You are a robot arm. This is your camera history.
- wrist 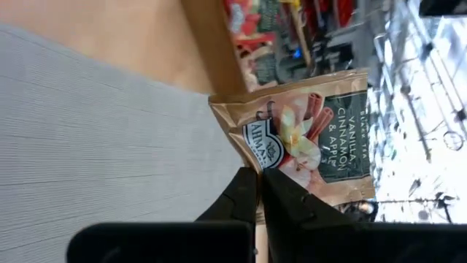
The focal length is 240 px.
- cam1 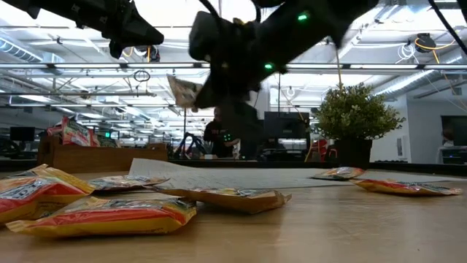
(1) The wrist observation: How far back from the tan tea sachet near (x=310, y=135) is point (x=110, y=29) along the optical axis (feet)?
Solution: 0.2
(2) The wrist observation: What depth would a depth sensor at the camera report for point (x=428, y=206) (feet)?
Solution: 10.7
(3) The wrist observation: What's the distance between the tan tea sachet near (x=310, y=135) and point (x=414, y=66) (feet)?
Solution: 15.4
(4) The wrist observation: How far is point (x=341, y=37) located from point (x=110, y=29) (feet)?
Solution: 16.3
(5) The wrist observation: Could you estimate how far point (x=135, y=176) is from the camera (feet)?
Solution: 0.6
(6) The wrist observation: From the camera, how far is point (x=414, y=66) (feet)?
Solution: 12.2
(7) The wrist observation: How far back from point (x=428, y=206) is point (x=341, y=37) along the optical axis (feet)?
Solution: 3.7
